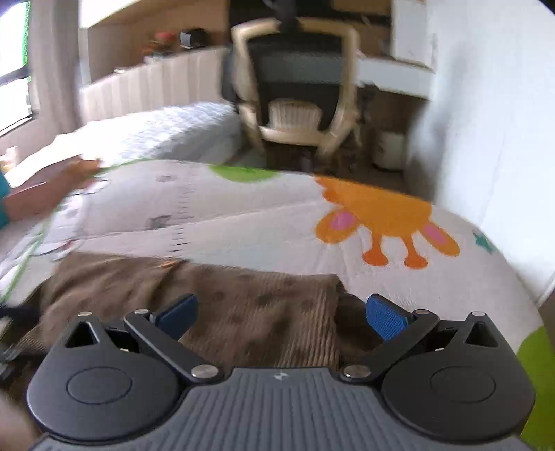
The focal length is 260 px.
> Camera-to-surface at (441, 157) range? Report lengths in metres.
0.988
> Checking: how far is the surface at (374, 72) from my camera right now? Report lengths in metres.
1.050
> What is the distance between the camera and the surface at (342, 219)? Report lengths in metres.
0.313
